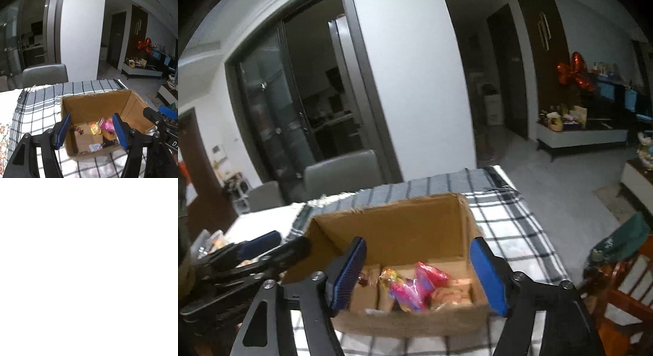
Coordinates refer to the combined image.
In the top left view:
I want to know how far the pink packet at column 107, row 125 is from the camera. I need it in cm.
26.4
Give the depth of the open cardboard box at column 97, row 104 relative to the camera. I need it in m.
0.257
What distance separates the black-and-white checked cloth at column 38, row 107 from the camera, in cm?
36.7
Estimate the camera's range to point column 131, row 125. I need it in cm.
27.4
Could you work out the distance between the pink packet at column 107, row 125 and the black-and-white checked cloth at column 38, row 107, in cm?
34.1
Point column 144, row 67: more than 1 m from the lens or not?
Yes
